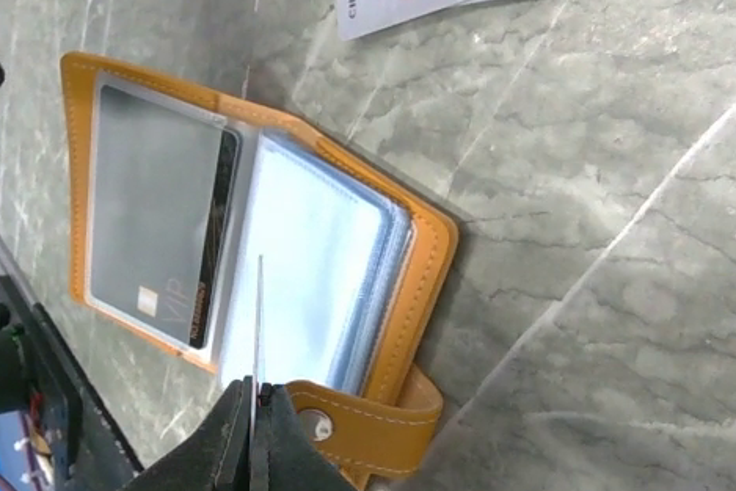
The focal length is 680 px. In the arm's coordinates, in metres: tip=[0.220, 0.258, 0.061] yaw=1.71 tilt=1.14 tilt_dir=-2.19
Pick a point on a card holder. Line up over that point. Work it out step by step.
Card holder: pixel (385, 414)
Where the gripper would land: (410, 366)
Error right in the picture ≈ 0.003 m
Error up in the picture ≈ -0.010 m
Picture right, in the arm's axes = (cos(yaw), sin(yaw)) = (cos(1.71), sin(1.71)) = (-0.139, 0.990)
Picture up, in the arm's axes = (-sin(yaw), cos(yaw)) = (-0.990, -0.139)
Move = error right × picture right + error up × picture up = 0.003 × (-0.139, 0.990) + (-0.010) × (-0.990, -0.139) = (0.009, 0.004) m
Target = tip + move = (0.220, 0.258) + (0.009, 0.004) = (0.229, 0.262) m
Distance to move = √(0.009² + 0.004²) = 0.010 m
Already lined up (within 0.02 m)? 0.010 < 0.02, so yes
